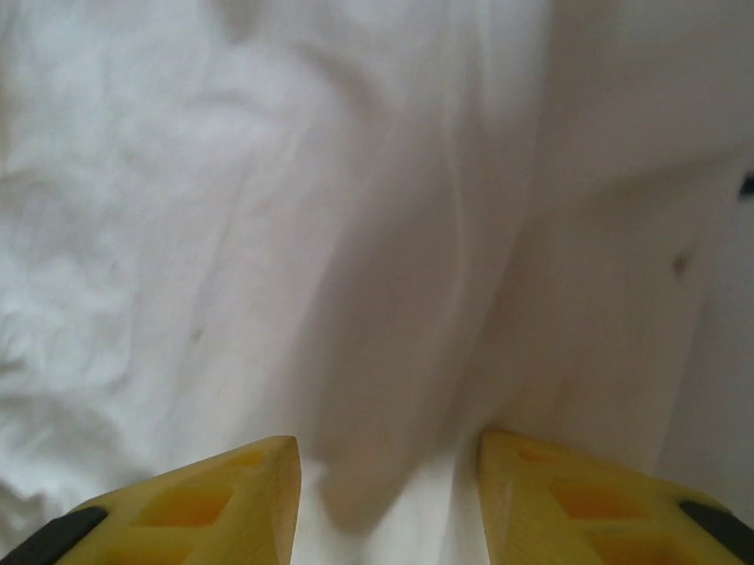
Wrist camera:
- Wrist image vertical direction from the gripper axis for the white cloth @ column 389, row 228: up
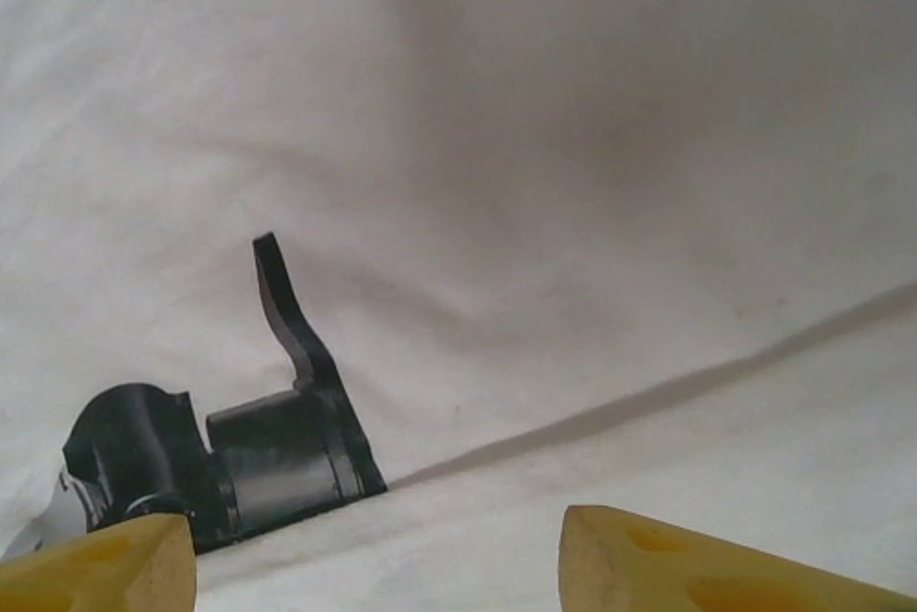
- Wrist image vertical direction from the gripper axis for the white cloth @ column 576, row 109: up
